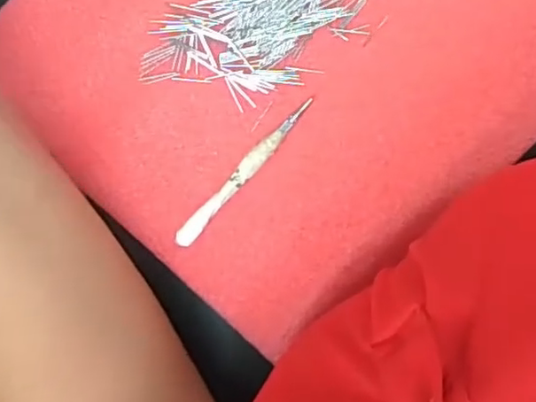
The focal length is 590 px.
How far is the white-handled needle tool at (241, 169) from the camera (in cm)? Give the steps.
Edges: (311, 98), (177, 245)
Physical size across the view ≈ 11.1 cm
Size in the image = √((311 − 177)² + (245 − 98)²) = 199 px
Depth = focal length × physical size / size in the image = 590 × 11.1 / 199 = 32.9 cm
